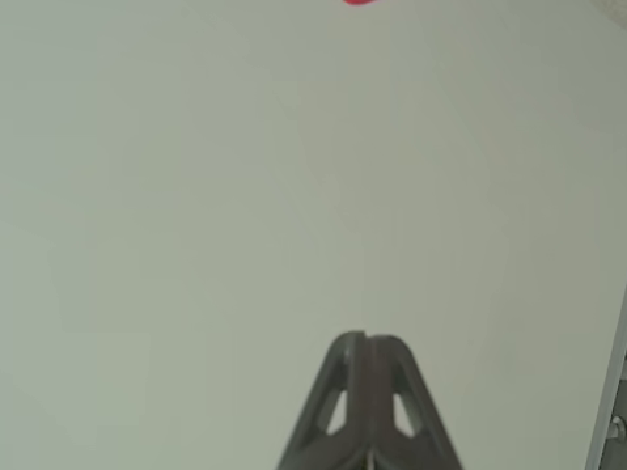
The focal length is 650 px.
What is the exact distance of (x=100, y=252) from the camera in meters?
0.68

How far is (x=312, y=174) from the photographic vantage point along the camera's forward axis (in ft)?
2.19

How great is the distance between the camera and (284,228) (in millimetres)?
687

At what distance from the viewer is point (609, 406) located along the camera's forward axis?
0.79 metres

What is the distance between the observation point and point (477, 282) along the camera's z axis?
28.27 inches

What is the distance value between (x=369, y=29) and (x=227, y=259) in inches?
10.75

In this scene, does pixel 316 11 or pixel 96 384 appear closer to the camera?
pixel 316 11

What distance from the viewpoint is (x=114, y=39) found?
0.61 metres

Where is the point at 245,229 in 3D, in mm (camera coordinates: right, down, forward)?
(-71, -4, 684)

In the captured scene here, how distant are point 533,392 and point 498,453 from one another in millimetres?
102

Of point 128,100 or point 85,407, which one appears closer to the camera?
point 128,100

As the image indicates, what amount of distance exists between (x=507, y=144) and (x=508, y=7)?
0.13m

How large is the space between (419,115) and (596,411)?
1.486ft

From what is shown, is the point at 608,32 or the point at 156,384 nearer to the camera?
the point at 608,32

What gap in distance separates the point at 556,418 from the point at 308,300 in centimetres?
36.4

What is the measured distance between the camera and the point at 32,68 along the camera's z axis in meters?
0.62

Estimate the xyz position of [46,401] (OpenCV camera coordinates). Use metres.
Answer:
(-0.308, 0.193, 0.739)

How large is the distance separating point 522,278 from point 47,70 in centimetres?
53.2

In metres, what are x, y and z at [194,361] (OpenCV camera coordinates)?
(-0.136, 0.147, 0.734)

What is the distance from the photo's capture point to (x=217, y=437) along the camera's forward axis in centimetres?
77.2

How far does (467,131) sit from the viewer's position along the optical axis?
25.92 inches
